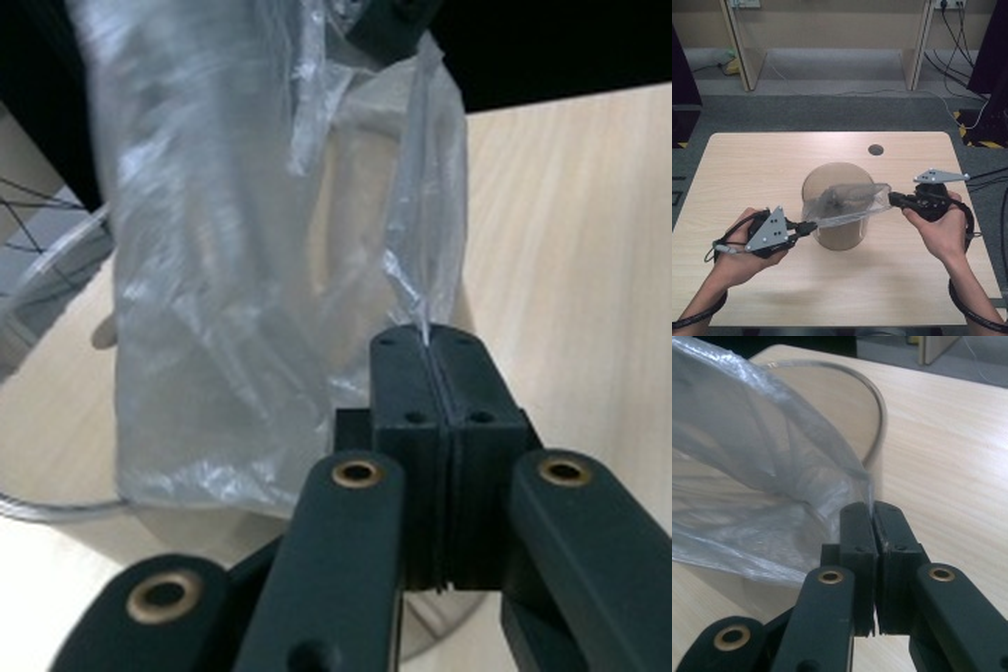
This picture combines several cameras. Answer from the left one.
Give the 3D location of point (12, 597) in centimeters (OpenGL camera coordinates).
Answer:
(-18.0, -14.6, -34.8)

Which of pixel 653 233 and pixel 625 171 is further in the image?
pixel 625 171

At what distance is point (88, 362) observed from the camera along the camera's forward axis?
485mm

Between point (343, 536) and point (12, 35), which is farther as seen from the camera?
point (12, 35)

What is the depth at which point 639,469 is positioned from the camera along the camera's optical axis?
25.6cm

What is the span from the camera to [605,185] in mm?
392

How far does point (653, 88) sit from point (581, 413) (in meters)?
0.306

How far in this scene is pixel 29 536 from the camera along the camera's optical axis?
37.7 centimetres

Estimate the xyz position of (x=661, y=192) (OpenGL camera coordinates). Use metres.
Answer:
(0.205, 0.091, -0.368)

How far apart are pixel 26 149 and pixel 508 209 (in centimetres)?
158.8

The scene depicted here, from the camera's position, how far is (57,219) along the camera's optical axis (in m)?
2.111

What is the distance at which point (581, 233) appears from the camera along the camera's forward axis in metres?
0.371

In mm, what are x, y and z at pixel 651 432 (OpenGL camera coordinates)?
(142, -44, -264)

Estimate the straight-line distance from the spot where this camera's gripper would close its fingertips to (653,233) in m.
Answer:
0.297

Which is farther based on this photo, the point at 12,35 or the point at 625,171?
the point at 12,35

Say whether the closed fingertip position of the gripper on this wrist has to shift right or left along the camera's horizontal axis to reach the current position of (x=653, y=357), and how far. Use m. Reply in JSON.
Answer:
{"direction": "right", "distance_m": 0.140}

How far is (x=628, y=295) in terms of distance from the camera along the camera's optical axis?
1.059 ft

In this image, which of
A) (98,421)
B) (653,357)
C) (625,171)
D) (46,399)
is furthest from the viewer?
(46,399)

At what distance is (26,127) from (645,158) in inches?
56.68

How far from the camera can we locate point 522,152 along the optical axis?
0.456m

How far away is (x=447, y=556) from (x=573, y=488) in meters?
0.024

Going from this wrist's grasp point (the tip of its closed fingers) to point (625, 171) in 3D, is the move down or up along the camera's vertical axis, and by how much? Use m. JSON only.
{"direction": "up", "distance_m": 0.117}

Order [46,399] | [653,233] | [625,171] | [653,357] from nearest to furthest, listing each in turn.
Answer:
[653,357], [653,233], [625,171], [46,399]

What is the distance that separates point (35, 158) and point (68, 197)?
12.4 centimetres

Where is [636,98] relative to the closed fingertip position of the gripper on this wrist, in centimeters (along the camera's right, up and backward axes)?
(21.3, 18.8, -33.5)

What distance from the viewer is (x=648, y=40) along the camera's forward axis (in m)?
0.831

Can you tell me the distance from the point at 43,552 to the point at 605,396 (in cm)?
32.5
